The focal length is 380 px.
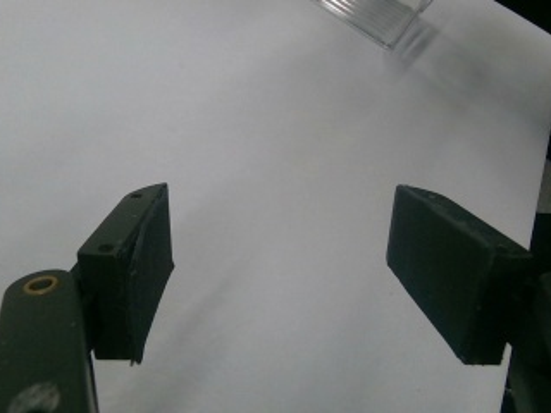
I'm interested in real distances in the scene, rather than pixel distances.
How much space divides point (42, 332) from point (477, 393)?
19.9cm

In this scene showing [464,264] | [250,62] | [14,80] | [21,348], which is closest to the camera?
[21,348]

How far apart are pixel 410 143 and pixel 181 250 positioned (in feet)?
0.603

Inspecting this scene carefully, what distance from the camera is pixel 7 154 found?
166 millimetres

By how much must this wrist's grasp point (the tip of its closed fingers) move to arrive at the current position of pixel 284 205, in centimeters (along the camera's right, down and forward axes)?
(0.5, -0.3, 9.3)

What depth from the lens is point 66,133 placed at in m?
0.182

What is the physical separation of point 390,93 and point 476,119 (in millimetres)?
80

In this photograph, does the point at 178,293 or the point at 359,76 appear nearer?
the point at 178,293

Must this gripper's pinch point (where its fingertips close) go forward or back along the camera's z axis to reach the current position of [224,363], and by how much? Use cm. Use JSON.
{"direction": "forward", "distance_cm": 4.0}

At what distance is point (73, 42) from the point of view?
0.216 m

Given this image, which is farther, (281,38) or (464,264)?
(281,38)

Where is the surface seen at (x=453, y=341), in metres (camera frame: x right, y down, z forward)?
(0.037, 0.029, 0.082)

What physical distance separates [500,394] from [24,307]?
0.696 feet

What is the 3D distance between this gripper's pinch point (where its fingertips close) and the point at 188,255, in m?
0.074

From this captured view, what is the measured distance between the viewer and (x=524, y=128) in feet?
1.099

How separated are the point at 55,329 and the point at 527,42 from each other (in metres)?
0.524

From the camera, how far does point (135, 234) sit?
0.080 metres

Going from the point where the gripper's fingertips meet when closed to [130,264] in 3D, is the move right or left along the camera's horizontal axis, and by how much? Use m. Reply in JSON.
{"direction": "left", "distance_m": 0.030}

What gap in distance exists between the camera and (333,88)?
27.6 cm

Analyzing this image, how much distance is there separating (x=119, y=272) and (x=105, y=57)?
0.194 m

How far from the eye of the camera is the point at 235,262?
0.177 m

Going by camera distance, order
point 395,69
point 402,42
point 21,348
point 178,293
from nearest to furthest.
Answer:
point 21,348 < point 178,293 < point 395,69 < point 402,42

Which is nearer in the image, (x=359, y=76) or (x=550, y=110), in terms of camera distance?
(x=359, y=76)

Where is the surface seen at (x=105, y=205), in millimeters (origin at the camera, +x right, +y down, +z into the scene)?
(-80, 0, 169)

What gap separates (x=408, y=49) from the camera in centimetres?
34.3

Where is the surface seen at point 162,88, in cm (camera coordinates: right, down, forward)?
(-6.8, -7.1, 22.0)

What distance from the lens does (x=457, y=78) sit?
343mm
